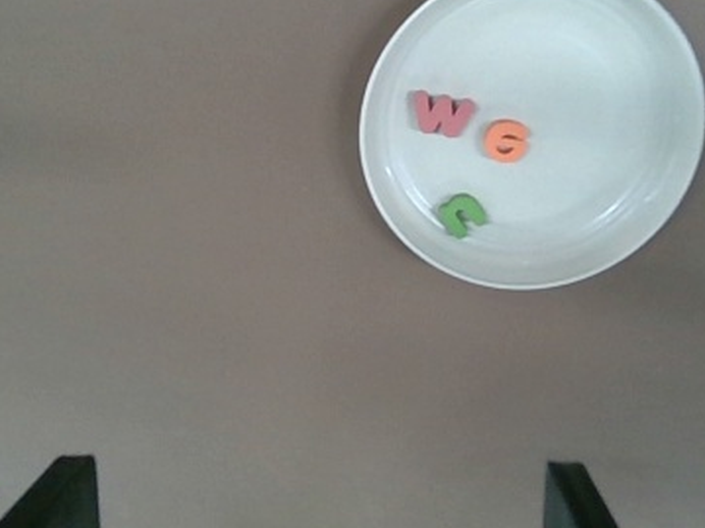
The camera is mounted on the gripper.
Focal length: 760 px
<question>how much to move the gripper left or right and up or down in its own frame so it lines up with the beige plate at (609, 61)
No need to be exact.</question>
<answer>Right 6 inches, then up 4 inches</answer>
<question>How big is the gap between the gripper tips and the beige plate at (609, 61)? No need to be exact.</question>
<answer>About 13 inches</answer>
